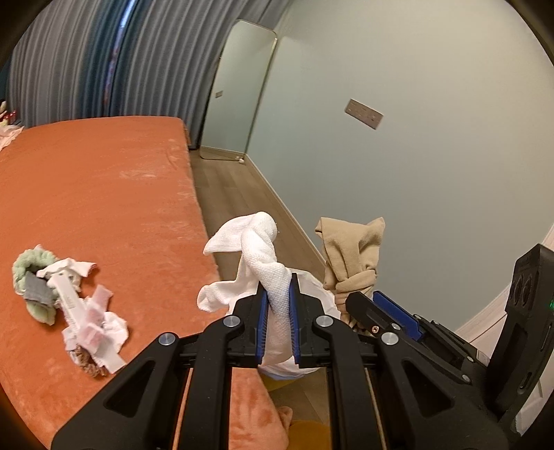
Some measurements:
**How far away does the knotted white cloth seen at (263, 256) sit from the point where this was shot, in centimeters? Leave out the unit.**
11

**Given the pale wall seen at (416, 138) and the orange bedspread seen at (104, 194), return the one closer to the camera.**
orange bedspread

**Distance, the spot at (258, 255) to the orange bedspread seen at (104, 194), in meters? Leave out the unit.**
0.69

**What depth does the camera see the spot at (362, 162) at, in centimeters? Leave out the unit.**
104

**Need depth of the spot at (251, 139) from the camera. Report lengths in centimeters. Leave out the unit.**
206

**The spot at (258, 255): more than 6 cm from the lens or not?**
Yes

